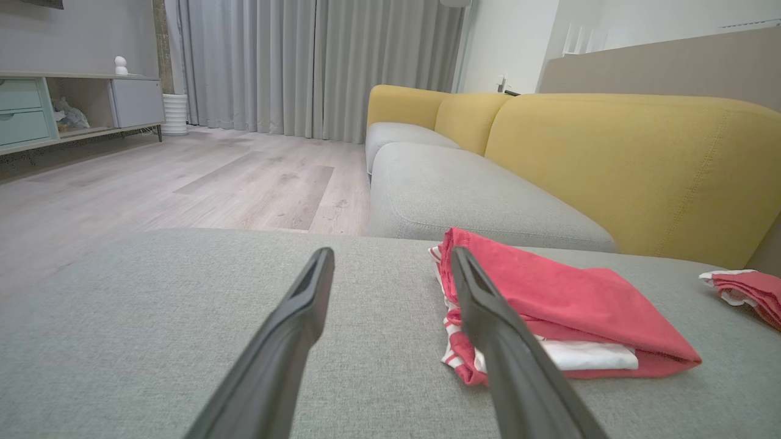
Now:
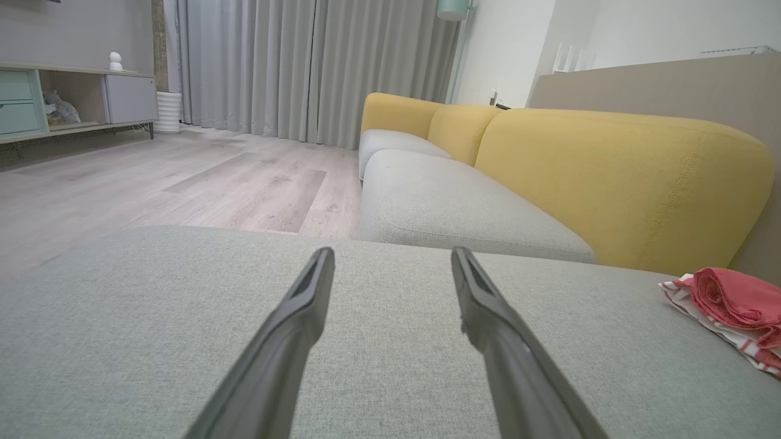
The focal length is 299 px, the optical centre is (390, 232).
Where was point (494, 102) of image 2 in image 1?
[502, 89]
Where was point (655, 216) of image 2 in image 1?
[678, 201]
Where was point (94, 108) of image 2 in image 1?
[102, 113]
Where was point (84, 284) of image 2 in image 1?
[96, 293]
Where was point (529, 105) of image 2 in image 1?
[539, 90]
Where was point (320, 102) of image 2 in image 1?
[325, 97]
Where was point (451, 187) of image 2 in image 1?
[463, 178]
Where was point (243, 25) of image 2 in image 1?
[244, 22]
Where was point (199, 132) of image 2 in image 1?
[206, 132]
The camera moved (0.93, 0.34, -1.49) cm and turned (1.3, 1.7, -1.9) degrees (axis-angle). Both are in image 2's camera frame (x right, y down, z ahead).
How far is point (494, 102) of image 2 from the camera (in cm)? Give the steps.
In image 1: (502, 89)
Lens distortion: small
Without the rotation = (502, 89) rotated by (-1.3, -1.7, 1.9) degrees = (495, 102)
Parallax in x = 495 - 494 = 1 px, too small to triangulate
Estimated depth ≈ 222.8 cm
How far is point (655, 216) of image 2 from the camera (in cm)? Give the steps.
In image 1: (678, 201)
Lens distortion: too large to triangulate
Estimated depth ≈ 66.7 cm
